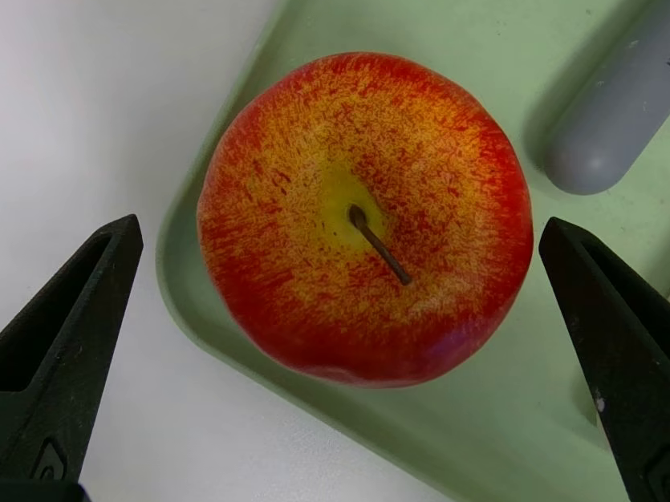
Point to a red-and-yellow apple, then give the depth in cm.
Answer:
(366,218), 11.4 cm

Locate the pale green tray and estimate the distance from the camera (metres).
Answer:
(498, 447), 0.179 metres

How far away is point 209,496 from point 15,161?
14.2cm

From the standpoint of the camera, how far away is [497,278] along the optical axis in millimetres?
107

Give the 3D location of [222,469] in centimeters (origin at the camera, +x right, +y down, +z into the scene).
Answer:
(-4.1, 8.0, 18.7)

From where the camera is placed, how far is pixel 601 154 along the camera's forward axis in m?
0.149

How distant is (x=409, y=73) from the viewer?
10.7 centimetres

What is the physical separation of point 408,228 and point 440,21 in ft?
0.303

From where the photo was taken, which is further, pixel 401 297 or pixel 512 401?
pixel 512 401

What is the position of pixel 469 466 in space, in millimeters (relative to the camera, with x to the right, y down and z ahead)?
(46, 73, 180)

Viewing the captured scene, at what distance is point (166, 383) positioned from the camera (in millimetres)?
185

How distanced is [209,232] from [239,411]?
0.317 ft

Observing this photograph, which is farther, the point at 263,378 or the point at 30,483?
the point at 263,378

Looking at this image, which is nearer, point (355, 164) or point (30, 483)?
point (30, 483)

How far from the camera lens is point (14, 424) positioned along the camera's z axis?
2.52 inches

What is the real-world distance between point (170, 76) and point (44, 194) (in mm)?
63

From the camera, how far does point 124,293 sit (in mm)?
108

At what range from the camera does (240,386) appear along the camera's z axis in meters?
0.184

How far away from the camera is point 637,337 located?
85 mm

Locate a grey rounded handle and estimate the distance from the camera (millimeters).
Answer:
(642, 86), 147 millimeters
